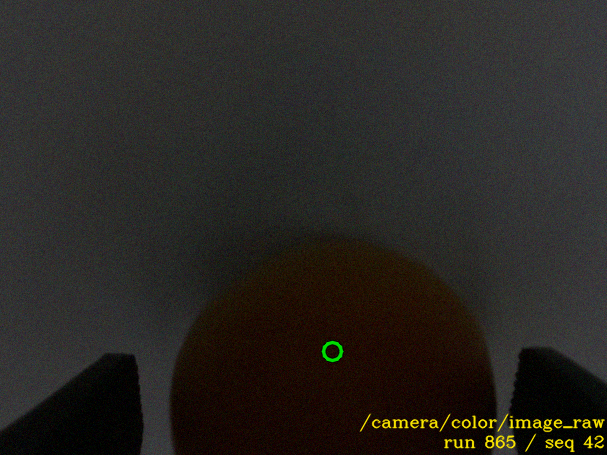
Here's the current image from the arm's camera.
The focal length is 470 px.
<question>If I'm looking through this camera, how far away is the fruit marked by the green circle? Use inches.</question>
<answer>3.3 in</answer>
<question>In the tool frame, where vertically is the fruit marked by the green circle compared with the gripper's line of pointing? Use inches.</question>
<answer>0.6 in up</answer>
